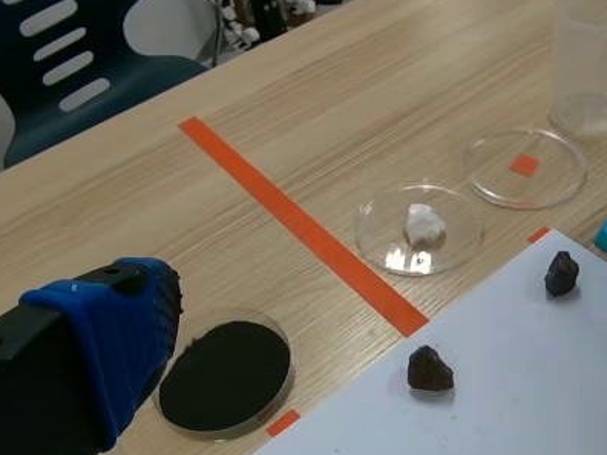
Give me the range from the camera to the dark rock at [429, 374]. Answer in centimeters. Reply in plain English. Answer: The camera is separated from the dark rock at [429, 374] by 34.3 cm.
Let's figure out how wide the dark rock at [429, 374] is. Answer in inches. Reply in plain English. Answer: The real width of the dark rock at [429, 374] is roughly 0.9 in.
